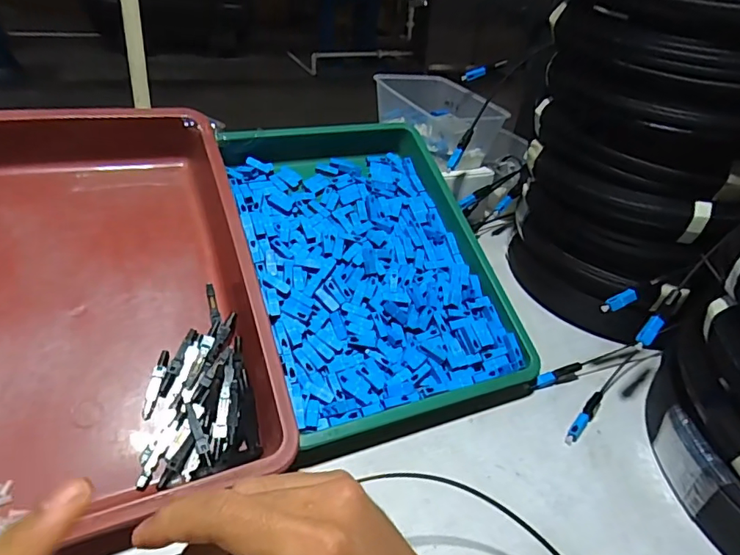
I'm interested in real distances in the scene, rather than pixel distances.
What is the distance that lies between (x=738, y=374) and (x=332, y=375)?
0.28 metres

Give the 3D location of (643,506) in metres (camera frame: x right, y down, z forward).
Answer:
(0.202, 0.169, 0.376)

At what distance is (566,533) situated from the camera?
0.36m

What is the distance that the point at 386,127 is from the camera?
575mm

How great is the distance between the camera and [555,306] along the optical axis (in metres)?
0.56

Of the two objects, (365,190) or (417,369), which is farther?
(365,190)

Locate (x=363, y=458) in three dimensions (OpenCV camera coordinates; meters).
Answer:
(-0.005, 0.140, 0.394)

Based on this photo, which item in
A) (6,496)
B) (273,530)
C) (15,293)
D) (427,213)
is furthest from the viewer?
(427,213)

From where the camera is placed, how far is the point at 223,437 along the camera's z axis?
37.2 cm

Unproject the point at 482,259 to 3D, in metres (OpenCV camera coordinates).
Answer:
(0.110, -0.018, 0.496)

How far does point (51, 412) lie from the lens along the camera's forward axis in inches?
14.29

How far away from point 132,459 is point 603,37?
1.578ft

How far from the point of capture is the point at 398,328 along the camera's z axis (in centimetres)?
46.2

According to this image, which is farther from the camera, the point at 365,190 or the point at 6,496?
the point at 365,190

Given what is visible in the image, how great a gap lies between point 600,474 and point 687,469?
0.06 m

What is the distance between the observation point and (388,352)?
1.451 feet

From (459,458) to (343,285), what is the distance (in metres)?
0.18

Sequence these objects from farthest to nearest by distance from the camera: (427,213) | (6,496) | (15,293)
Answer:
1. (427,213)
2. (15,293)
3. (6,496)

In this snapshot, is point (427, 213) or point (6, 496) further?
point (427, 213)

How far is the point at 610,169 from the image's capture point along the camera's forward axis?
462mm

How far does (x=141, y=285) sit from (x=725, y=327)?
0.45m

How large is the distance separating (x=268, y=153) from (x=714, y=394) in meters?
0.45

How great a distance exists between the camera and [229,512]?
0.622ft
